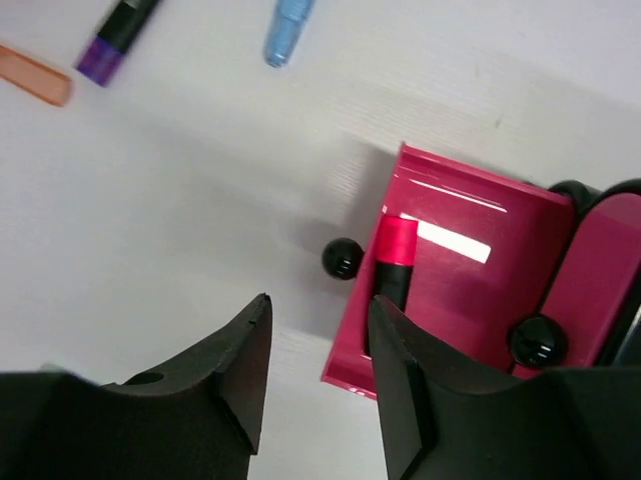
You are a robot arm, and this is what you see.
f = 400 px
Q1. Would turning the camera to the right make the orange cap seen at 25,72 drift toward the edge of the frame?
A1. yes

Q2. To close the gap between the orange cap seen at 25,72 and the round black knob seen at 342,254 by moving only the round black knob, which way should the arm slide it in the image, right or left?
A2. left

